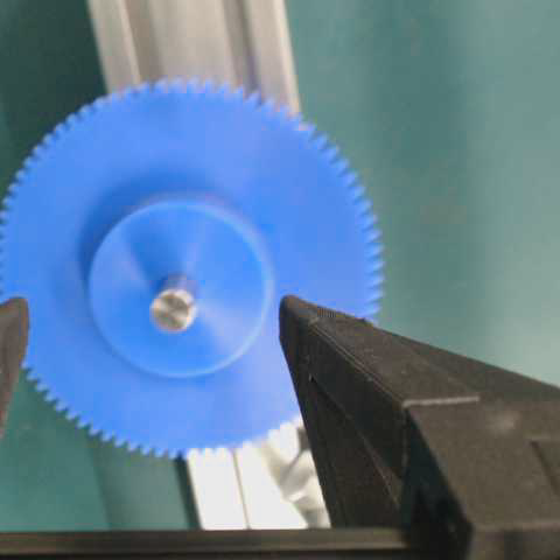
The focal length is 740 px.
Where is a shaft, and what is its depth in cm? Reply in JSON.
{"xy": [173, 310], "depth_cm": 21.1}
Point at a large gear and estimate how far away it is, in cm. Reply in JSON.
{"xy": [188, 263], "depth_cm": 22.3}
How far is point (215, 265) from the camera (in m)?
0.223
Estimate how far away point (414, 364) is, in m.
0.112
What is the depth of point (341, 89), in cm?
25.9
